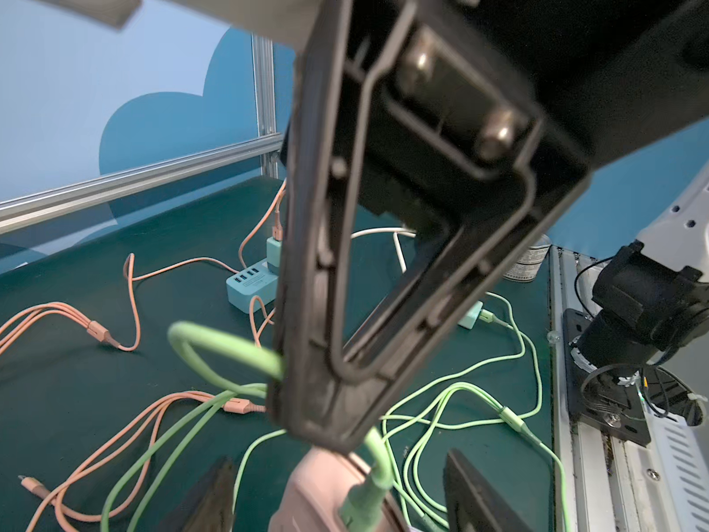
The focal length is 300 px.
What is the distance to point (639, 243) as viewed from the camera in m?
0.304

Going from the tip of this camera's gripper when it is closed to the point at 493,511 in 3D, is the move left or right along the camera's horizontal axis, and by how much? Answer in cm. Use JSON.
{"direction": "right", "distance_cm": 3.7}

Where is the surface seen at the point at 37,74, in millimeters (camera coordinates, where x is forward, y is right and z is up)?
(374, -405, 229)

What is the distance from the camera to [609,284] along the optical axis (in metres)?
0.319

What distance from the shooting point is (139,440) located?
0.791 feet

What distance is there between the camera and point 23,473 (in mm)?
209

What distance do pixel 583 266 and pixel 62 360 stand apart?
31.77 inches

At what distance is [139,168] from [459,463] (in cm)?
60.9

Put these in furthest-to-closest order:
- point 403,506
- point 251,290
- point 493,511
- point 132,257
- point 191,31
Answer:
1. point 191,31
2. point 132,257
3. point 251,290
4. point 403,506
5. point 493,511

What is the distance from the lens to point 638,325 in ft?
0.974

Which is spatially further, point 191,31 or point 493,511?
point 191,31

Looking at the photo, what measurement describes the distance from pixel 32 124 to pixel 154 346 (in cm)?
33.2

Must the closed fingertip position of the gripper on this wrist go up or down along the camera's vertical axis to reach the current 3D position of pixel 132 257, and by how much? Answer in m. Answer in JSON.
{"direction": "up", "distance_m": 0.068}

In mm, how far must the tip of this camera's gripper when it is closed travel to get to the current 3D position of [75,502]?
258

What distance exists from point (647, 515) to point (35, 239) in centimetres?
77.2

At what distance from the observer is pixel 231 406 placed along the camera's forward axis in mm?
270

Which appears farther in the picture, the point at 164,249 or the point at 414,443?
the point at 164,249

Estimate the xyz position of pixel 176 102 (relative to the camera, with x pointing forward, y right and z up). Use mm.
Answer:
(534, -319, 271)

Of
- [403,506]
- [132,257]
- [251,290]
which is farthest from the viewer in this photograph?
[132,257]

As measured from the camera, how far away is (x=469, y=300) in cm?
8.0

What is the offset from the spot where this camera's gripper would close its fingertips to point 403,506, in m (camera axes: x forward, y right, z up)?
(0.139, 0.044, -0.124)

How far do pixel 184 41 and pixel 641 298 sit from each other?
0.712 metres

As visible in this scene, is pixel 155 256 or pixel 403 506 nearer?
pixel 403 506

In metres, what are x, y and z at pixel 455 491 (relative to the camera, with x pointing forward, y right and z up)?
(0.078, 0.027, -0.057)

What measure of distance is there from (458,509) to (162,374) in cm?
32.0

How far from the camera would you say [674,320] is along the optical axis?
281 millimetres

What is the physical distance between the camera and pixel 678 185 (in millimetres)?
534
